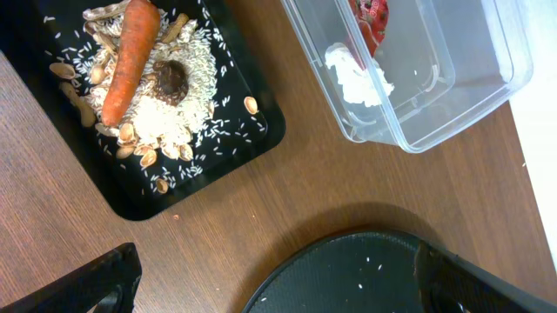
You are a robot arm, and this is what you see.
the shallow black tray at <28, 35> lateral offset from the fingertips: 0.232 meters left
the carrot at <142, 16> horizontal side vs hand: Left
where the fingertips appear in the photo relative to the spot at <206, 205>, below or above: Below
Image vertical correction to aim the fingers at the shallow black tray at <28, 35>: Up
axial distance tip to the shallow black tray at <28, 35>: 0.211 meters
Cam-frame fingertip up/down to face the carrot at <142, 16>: Up
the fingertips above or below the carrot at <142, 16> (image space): Below
